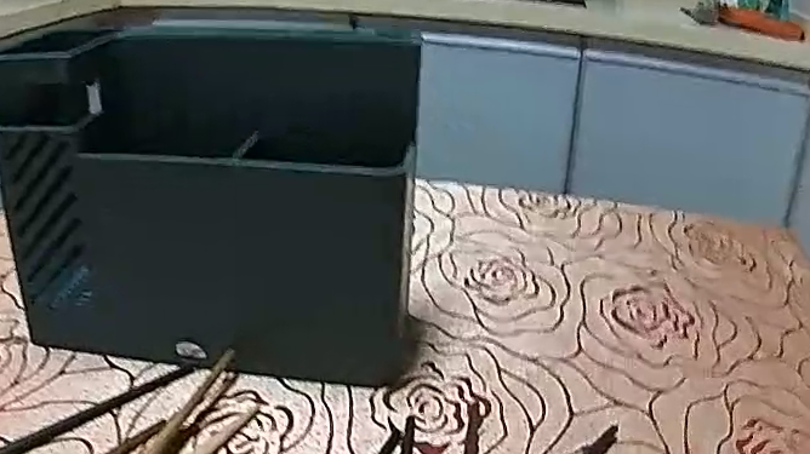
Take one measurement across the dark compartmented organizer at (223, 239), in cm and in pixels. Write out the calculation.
True span ≈ 16.7 cm
Edges: (196, 361), (205, 27)
Span in pixels = sqrt((205 - 196)^2 + (361 - 27)^2) = 334 px
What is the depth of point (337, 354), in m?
0.362
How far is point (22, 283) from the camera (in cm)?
37.2
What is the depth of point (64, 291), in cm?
36.8
